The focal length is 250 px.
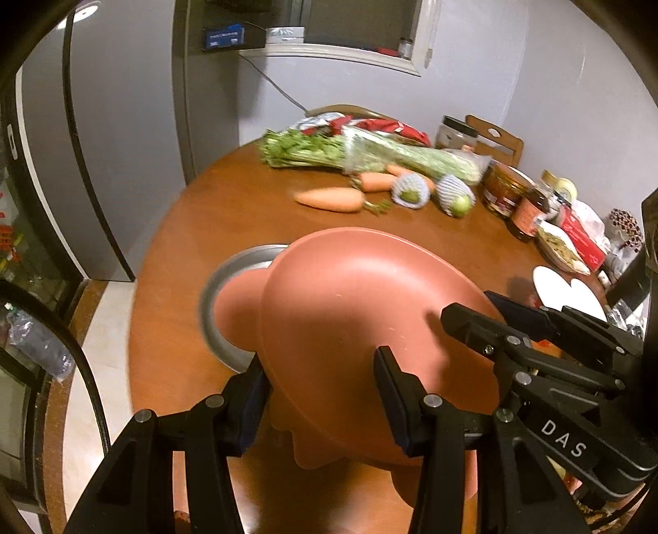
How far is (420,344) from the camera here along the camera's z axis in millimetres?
140

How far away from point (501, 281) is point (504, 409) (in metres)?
0.294

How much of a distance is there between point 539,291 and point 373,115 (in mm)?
1210

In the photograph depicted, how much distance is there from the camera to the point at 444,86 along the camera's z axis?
0.928 metres

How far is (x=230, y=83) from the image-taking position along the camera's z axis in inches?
32.38

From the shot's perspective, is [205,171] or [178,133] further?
[178,133]

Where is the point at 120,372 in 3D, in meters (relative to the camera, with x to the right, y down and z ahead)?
(-0.867, 0.360, 0.749)

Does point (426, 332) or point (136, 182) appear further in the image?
point (136, 182)

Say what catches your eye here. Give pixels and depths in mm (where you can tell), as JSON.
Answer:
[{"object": "shallow metal pan", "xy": [214, 291]}, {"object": "round wooden table", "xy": [247, 214], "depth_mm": 306}, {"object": "terracotta-coloured plate", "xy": [354, 312], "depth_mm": 143}]

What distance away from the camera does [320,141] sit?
14.17 inches

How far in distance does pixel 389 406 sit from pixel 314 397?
3.5cm

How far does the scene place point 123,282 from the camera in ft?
3.376

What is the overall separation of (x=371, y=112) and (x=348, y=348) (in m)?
1.317

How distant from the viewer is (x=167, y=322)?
0.643 feet

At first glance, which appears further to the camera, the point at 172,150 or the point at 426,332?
the point at 172,150

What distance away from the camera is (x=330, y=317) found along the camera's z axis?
138 mm

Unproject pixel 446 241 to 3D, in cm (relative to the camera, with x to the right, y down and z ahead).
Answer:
(16.9, -6.4, 32.5)

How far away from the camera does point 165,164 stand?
0.608m
